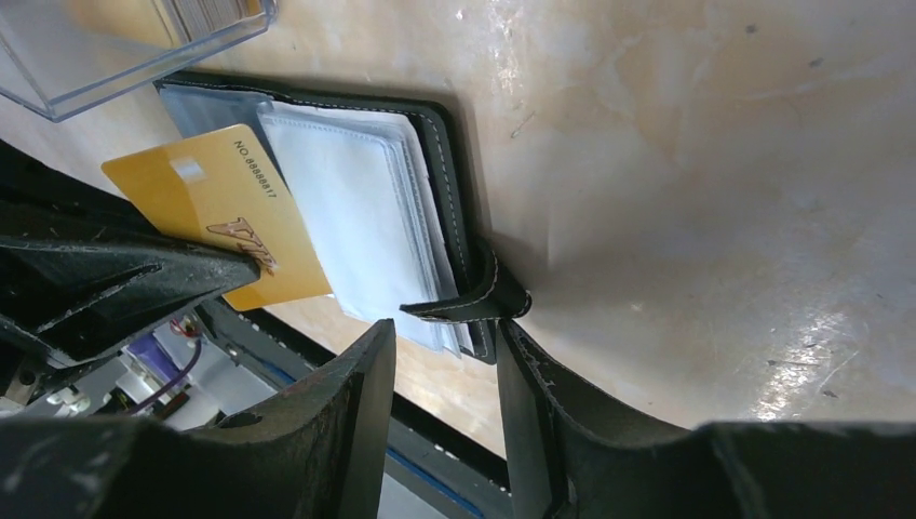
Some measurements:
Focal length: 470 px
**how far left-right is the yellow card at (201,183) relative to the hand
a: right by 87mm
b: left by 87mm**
b

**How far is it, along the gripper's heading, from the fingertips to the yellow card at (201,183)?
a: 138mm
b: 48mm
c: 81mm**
b

